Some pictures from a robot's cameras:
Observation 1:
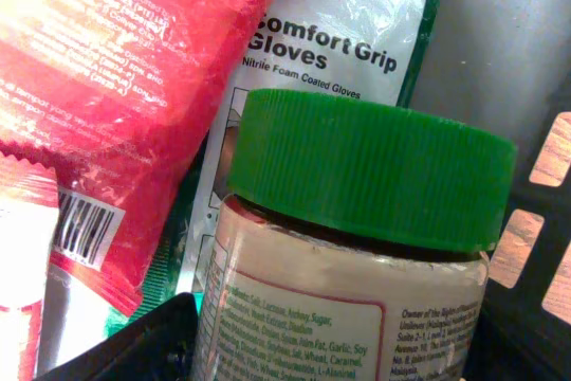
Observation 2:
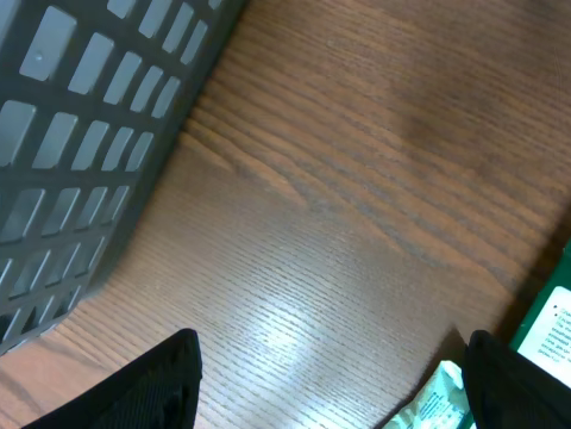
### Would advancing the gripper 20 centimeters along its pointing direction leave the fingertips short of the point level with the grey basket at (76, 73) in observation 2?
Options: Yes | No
No

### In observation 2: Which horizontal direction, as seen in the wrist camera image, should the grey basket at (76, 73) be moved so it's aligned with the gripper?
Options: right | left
right

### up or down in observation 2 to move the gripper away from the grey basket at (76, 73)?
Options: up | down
down

